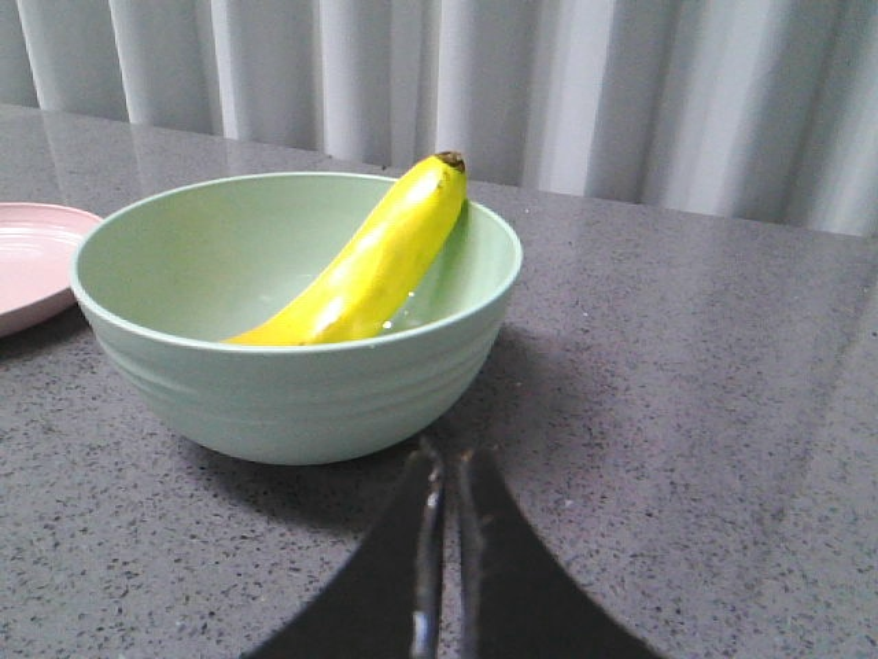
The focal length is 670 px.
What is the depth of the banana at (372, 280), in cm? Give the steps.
Actual size ≈ 4.2 cm
Edges: (343, 248), (398, 308)
Size in the image = sqrt((398 - 343)^2 + (308 - 248)^2) = 81 px
Distance = focal length * actual size / size in the image = 670 * 4.2 / 81 = 34.7 cm
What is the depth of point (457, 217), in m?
0.360
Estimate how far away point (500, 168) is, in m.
0.722
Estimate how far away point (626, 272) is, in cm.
52.1
